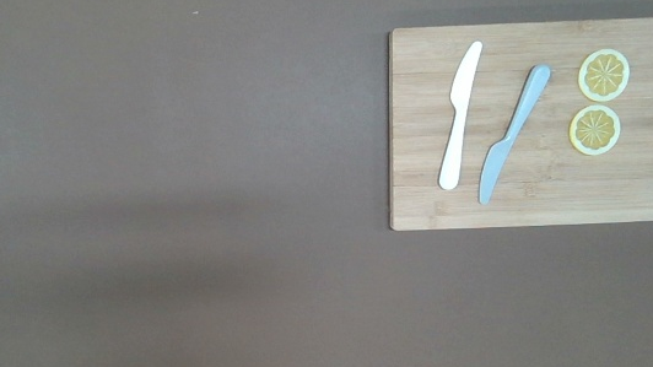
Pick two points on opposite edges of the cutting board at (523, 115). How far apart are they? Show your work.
True size ≈ 23.9 cm
Edge pixels: (520, 23), (528, 225)
Apparent size = sqrt((528 - 520)^2 + (225 - 23)^2) = 202 px
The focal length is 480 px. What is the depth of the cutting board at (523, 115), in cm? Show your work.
Depth = focal length * true size / apparent size = 480 * 23.9 / 202 = 56.8 cm
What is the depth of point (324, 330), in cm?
61.3
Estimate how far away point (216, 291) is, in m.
0.608
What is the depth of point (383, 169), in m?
0.582
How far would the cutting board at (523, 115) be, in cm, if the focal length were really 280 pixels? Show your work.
Depth = focal length * true size / apparent size = 280 * 23.9 / 202 = 33.1 cm
